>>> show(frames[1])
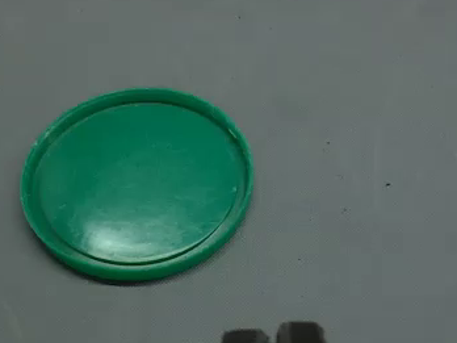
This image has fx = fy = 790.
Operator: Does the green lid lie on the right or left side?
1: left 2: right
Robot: 1
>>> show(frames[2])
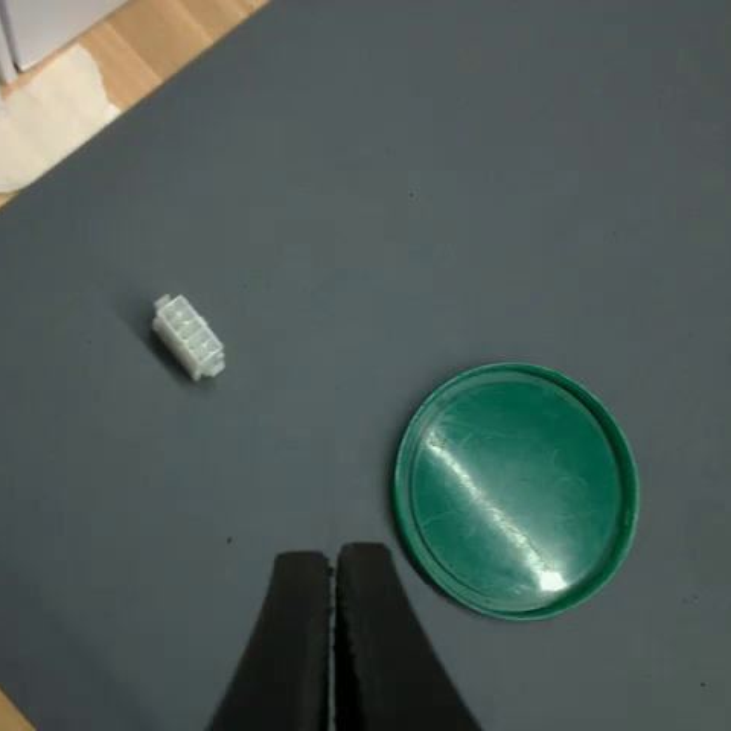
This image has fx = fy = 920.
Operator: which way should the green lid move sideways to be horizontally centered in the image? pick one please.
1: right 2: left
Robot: 2
